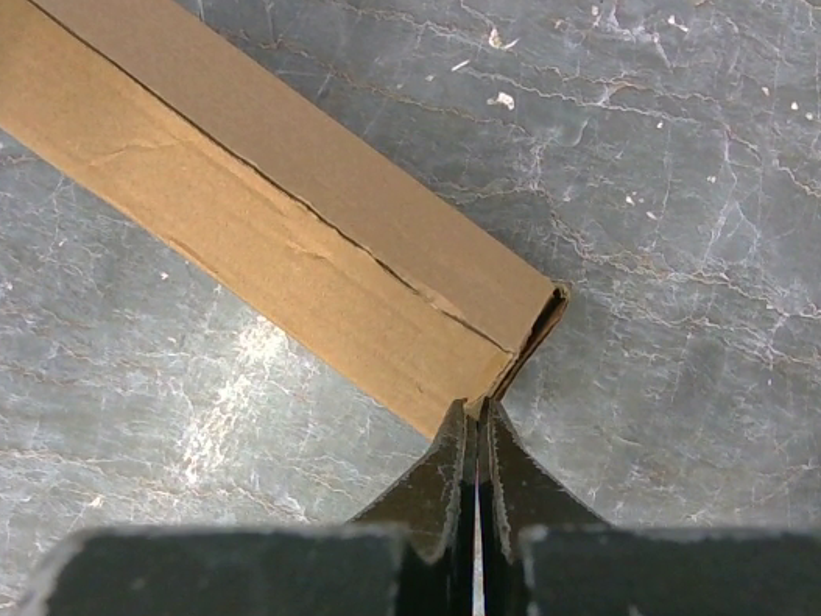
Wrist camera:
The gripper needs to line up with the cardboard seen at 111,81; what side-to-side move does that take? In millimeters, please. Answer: left 99 millimeters
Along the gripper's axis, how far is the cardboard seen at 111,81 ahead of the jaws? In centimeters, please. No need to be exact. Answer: roughly 8 centimeters
